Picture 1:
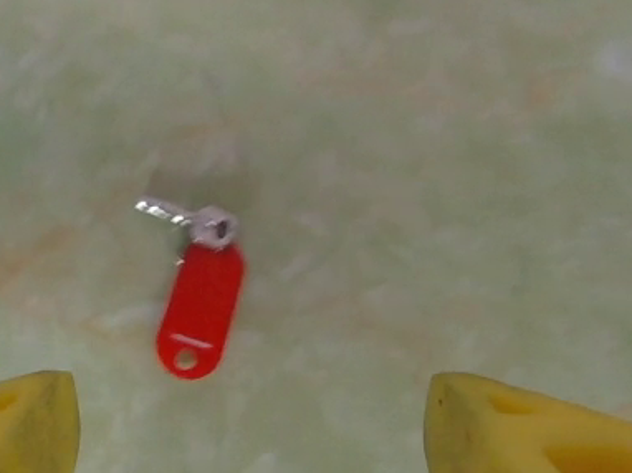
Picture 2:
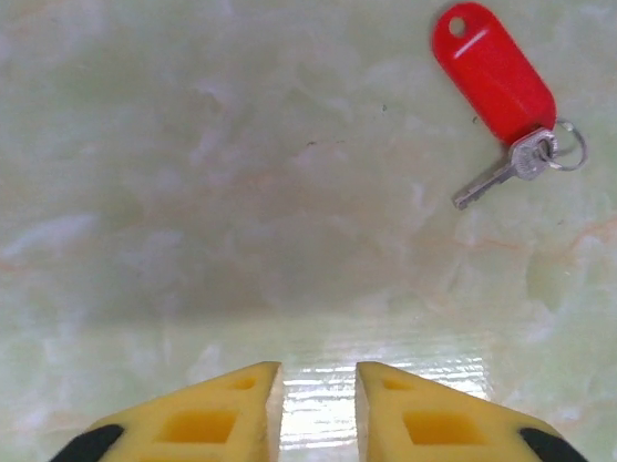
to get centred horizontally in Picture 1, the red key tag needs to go right.
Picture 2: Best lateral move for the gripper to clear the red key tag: left.
